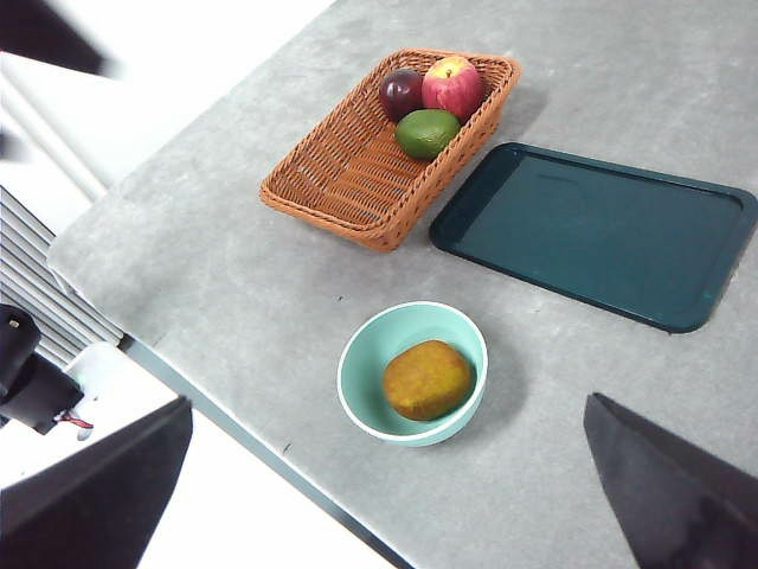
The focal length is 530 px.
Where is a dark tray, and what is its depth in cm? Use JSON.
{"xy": [637, 243], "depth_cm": 47.7}
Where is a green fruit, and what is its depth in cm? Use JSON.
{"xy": [424, 130], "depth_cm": 58.1}
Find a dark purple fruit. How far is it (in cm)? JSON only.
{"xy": [400, 97], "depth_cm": 62.9}
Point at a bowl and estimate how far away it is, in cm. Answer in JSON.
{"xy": [400, 326], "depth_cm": 45.7}
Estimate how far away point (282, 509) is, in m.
0.433
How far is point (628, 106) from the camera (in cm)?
59.3
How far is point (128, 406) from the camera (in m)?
0.546
